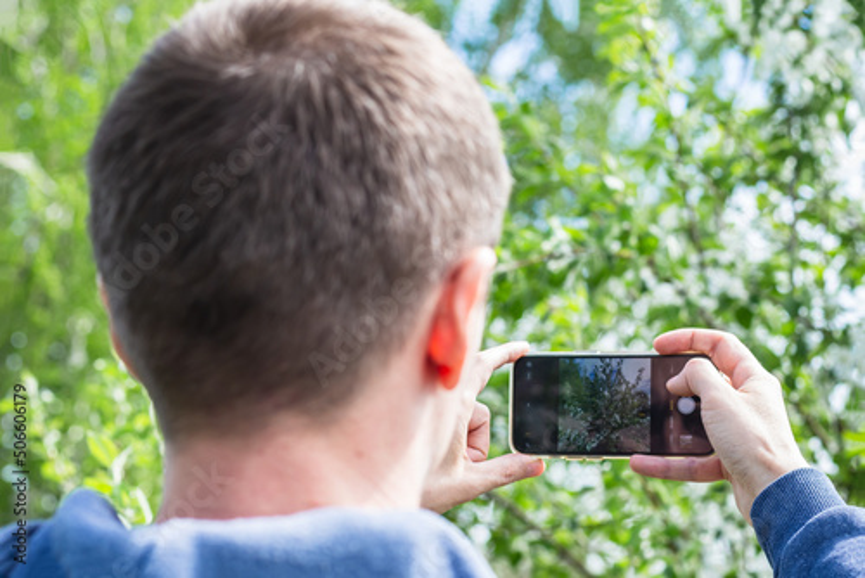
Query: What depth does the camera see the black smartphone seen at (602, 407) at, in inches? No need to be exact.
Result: approximately 40 in
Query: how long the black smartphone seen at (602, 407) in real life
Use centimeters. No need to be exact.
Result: approximately 13 cm
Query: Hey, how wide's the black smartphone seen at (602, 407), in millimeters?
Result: approximately 74 mm
